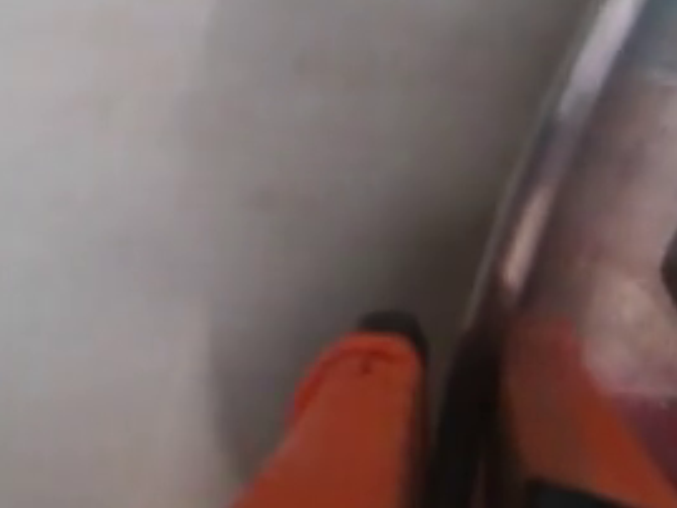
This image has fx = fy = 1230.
- distance camera point (184, 287)
Measure in centimeters. Just the number.
= 14.0
- Relative to the camera, is point (205, 401) nearer than point (620, 484)? Reply YES or NO.
= NO
- How far back from the lens is point (283, 388) (centimeters)? Just the number.
= 14.9
- distance point (620, 484) and point (184, 287)
Measure in centimeters. Just the number.
= 6.5
- Estimate how far from the lens point (28, 340) is. Measure in centimeters. Just the number.
= 13.5
- the depth at point (632, 333) (centimeters)? Just the number.
= 12.9
- Point (205, 401) is how far from point (632, 333) (centimeters)? Just the number.
= 4.9
- So how far away from us is point (99, 469) in this picture (centimeters)? Just the number.
= 14.4
